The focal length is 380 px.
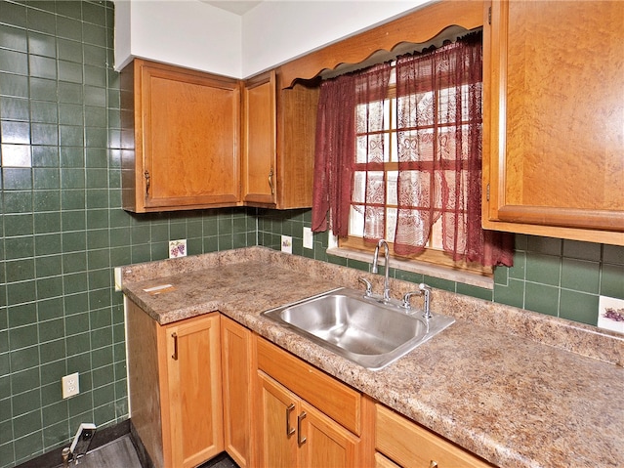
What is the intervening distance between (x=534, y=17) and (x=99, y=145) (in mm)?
1896

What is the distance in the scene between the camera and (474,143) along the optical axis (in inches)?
54.9

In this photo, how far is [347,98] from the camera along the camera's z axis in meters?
1.85

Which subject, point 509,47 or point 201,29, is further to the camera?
point 201,29

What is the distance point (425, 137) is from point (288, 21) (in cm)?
87

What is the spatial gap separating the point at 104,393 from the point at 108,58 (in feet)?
5.70

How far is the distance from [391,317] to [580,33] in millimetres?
1129

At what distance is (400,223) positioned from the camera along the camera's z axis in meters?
1.68

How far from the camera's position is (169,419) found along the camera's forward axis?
1.67 metres

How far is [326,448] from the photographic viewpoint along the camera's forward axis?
1.26 m

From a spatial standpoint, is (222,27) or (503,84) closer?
(503,84)

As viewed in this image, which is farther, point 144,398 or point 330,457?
point 144,398

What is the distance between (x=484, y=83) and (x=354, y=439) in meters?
1.13

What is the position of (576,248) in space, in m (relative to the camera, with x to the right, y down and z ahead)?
(0.85, 0.05, 1.21)

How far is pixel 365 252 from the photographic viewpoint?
196cm

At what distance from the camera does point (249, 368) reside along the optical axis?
159 cm

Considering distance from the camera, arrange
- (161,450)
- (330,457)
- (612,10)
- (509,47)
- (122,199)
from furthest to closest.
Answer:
(122,199), (161,450), (330,457), (509,47), (612,10)

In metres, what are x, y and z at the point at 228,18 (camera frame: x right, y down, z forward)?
(-0.45, -1.17, 2.04)

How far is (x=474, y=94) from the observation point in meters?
1.38

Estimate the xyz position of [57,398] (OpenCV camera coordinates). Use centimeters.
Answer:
(-126, 81, 187)

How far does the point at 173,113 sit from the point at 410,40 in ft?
3.90

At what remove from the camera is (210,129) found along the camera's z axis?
2.03m

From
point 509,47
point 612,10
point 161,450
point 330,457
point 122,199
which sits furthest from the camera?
point 122,199
